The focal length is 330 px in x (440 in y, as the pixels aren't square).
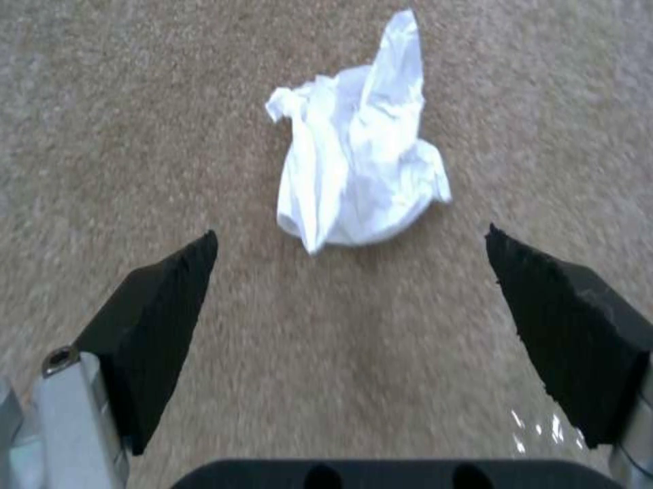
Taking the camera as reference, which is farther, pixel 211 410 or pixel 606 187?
pixel 606 187

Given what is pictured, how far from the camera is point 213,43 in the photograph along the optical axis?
0.517 ft

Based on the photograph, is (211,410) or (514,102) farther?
(514,102)

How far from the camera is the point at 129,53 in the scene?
5.97 inches

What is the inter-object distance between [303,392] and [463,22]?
0.540 ft

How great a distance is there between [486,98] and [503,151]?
2.3 cm

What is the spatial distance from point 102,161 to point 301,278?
94 mm

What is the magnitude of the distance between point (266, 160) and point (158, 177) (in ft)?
0.154

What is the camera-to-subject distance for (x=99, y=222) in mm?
138

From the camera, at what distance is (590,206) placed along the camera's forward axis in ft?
0.560

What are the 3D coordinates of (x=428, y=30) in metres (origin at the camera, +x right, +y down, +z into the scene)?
(0.054, -0.086, 0.175)

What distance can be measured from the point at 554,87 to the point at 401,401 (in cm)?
15.2

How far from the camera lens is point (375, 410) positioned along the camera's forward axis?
140 mm

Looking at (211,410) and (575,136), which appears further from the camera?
(575,136)

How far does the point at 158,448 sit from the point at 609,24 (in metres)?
0.283

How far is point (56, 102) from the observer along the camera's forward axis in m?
0.144

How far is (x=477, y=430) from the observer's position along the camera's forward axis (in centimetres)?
14.4

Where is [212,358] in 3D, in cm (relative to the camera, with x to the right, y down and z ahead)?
(-4.7, 3.5, 13.5)

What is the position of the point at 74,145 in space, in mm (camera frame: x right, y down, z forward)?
(-108, -33, 142)

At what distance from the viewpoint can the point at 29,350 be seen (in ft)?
0.417

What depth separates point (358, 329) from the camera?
14.5cm
